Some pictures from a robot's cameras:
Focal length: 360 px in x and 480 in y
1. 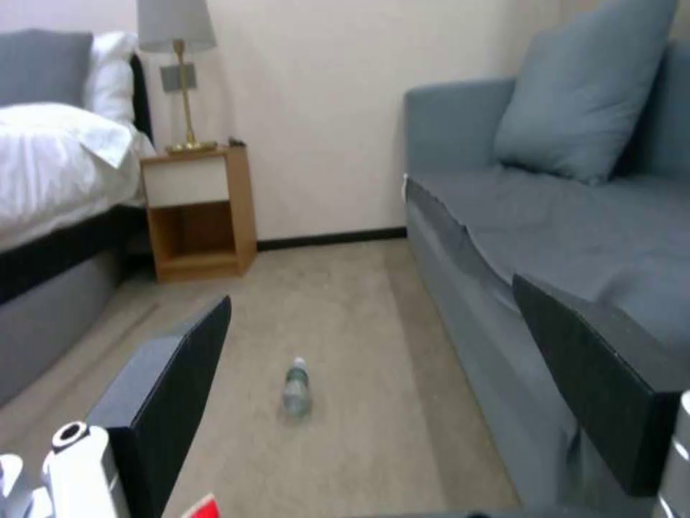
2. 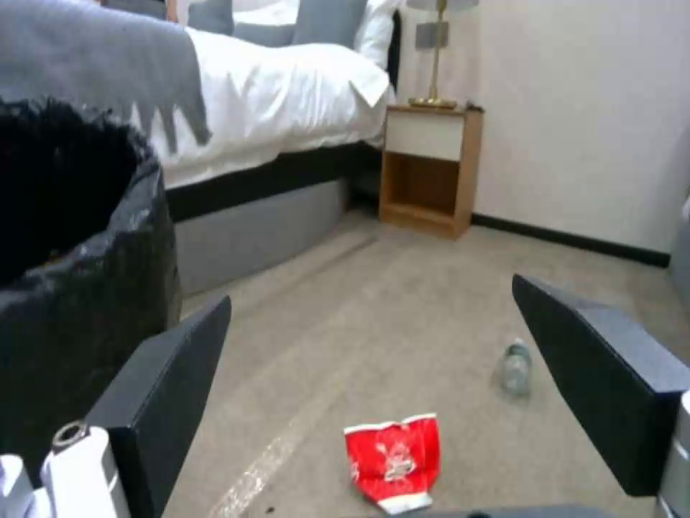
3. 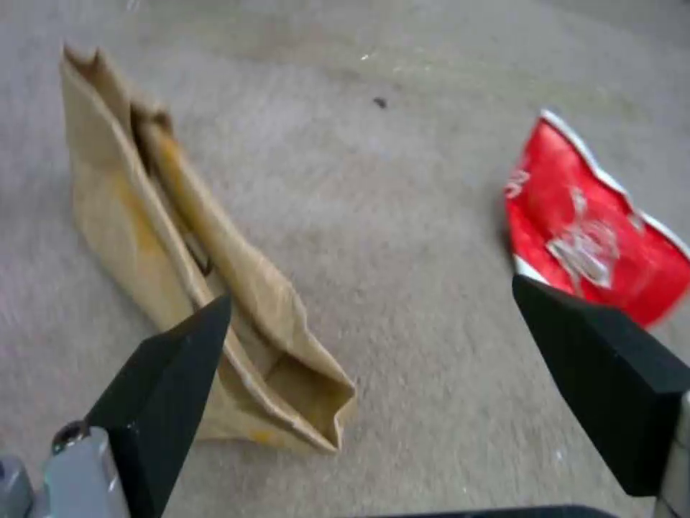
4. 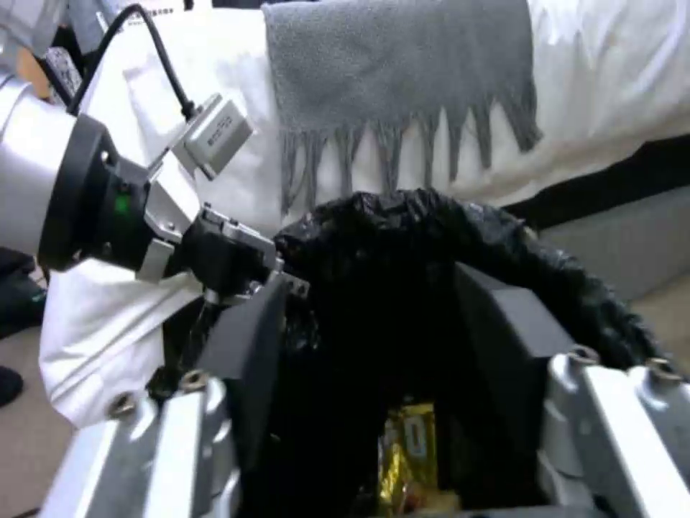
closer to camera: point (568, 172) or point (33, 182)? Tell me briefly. point (33, 182)
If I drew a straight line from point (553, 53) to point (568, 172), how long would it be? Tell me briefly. ~7.2 inches
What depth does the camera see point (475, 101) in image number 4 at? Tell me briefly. Close to 22.5 inches.
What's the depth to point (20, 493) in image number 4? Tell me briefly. About 26.8 inches from the camera.
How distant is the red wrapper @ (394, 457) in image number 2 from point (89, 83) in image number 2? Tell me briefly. ~29.6 inches
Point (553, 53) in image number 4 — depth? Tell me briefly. Point (553, 53) in image number 4 sits about 23.2 inches away.
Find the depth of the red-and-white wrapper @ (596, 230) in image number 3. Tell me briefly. 10.9 inches or so.
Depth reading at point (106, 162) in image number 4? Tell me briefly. Point (106, 162) in image number 4 sits about 7.6 inches away.
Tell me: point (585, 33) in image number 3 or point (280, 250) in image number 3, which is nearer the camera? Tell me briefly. Closer: point (280, 250) in image number 3
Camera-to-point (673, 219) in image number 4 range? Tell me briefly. The depth is 32.9 inches.
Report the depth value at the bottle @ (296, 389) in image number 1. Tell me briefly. It's roughly 31.1 inches from the lens.
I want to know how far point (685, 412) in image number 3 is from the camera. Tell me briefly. Point (685, 412) in image number 3 sits about 2.8 inches away.
